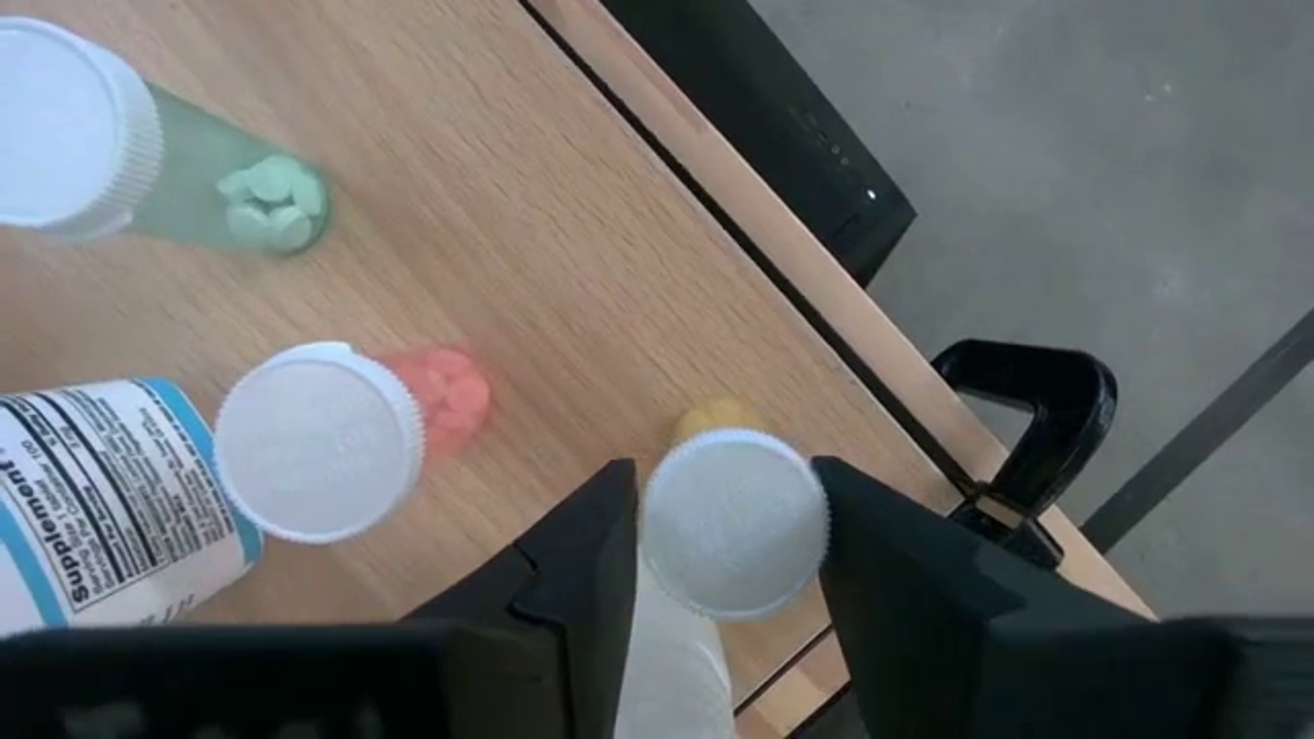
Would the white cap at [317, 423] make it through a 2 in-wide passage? Yes
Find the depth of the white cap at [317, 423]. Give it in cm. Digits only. 8.8
